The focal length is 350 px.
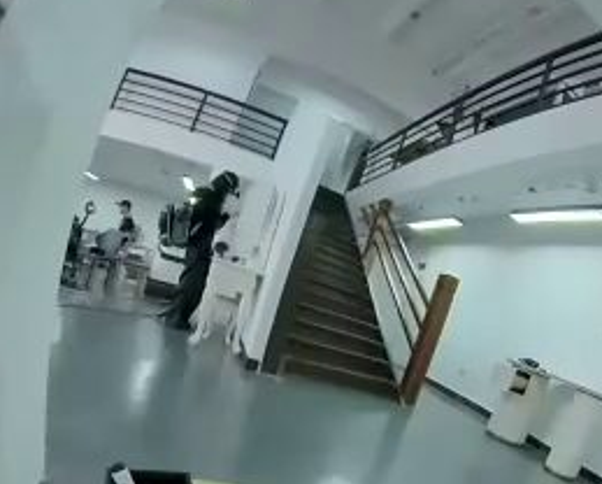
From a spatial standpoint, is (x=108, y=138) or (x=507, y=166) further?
(x=108, y=138)

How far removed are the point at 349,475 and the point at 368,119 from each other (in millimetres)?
5813

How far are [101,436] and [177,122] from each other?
5.470m

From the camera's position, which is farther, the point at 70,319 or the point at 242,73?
the point at 242,73

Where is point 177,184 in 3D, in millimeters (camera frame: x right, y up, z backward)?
(-1866, 924, -5674)

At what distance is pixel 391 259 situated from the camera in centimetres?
411.6

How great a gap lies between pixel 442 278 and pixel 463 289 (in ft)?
4.762

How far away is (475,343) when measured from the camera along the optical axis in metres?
3.702

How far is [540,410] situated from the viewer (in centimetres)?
254.9

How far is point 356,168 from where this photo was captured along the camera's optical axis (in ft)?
20.120

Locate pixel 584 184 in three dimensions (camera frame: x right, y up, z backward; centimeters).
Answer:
(250.5, 72.8, -279.2)

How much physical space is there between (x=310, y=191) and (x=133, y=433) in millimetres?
2066

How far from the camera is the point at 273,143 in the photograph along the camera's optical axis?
5924 mm

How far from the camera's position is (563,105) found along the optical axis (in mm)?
2418

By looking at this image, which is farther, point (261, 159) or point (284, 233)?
point (261, 159)

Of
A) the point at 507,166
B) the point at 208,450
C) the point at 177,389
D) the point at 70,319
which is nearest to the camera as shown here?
the point at 208,450

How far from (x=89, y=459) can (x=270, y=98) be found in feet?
19.242

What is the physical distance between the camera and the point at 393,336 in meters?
3.564

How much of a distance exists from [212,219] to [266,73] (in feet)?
12.096

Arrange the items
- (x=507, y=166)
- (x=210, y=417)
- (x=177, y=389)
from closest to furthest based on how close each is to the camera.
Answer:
(x=210, y=417) < (x=177, y=389) < (x=507, y=166)

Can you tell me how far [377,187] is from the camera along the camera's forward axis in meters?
5.176

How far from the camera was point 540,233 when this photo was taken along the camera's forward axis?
351.8 cm

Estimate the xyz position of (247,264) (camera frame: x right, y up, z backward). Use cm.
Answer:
(-46.7, -18.2, -317.7)
